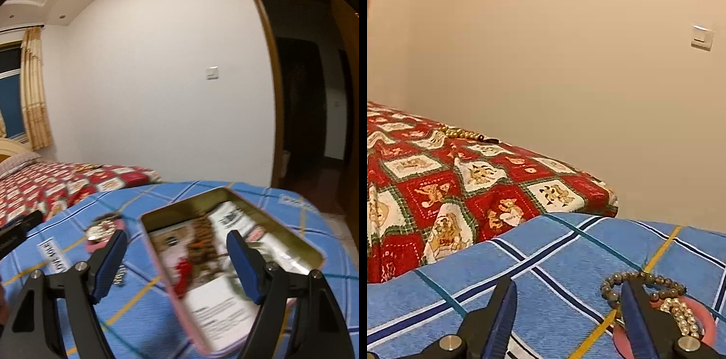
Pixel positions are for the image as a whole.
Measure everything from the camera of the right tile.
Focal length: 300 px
deeper of the spot at pixel (695, 141) and the blue plaid cloth at (448, 292)	spot at pixel (695, 141)
range the spot at pixel (556, 57) to the spot at pixel (614, 333) (m)	1.4
farther from camera (the spot at pixel (633, 270) vs the spot at pixel (530, 122))	spot at pixel (530, 122)
proximity winner the spot at pixel (532, 17) vs the spot at pixel (614, 333)	spot at pixel (614, 333)
